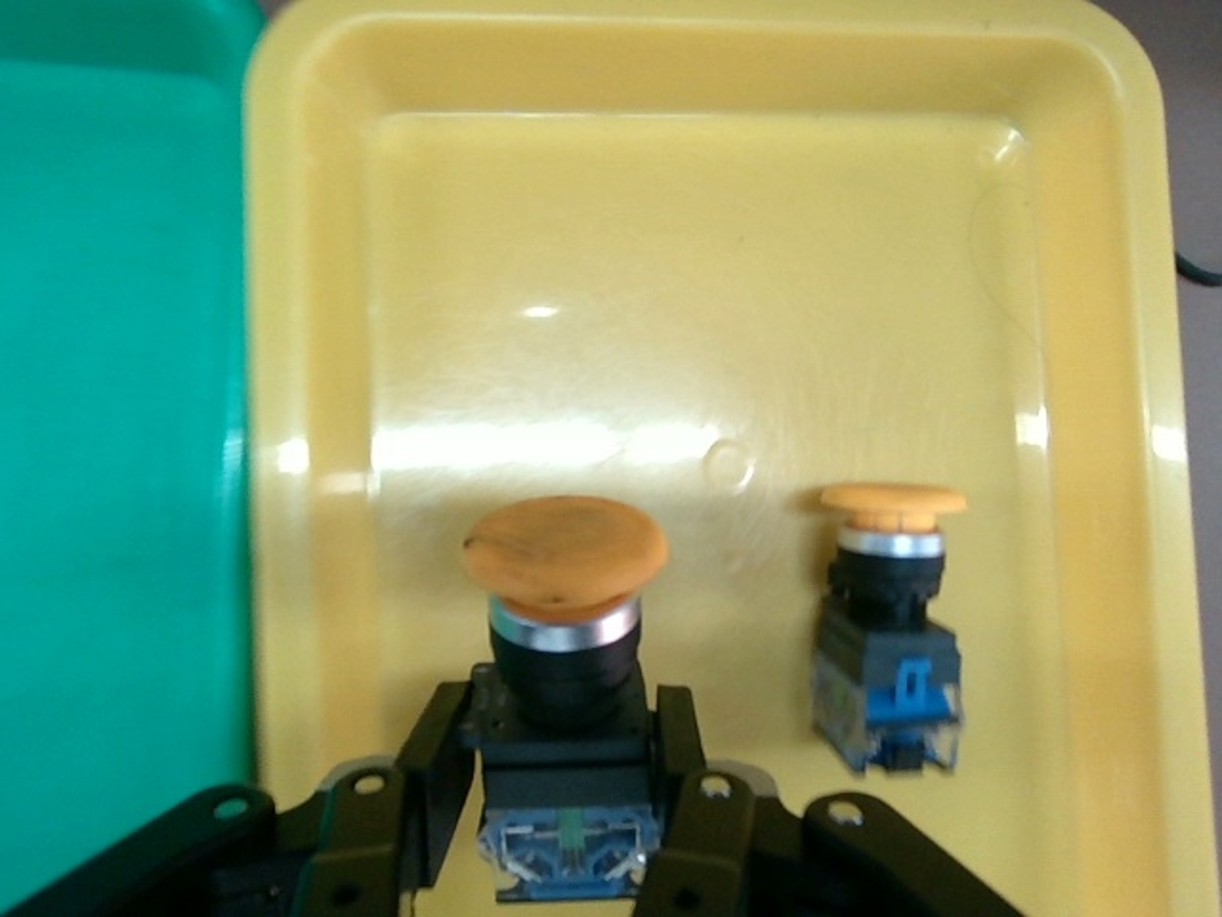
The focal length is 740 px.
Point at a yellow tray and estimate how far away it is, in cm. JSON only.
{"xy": [701, 262], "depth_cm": 23.4}
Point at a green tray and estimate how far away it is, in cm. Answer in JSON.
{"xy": [125, 606], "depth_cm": 21.3}
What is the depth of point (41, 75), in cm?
21.9
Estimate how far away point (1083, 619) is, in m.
0.235
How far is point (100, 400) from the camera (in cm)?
21.5
